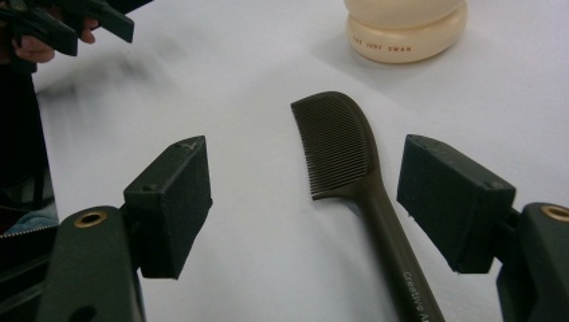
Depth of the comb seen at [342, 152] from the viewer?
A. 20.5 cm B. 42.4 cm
A
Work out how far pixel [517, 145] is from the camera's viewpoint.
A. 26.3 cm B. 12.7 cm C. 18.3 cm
C
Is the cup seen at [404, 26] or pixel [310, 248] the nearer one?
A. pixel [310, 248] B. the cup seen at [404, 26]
A
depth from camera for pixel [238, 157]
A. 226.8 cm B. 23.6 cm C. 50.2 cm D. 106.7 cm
B
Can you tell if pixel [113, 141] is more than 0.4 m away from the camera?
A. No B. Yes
A
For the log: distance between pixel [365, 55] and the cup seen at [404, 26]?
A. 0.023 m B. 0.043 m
B
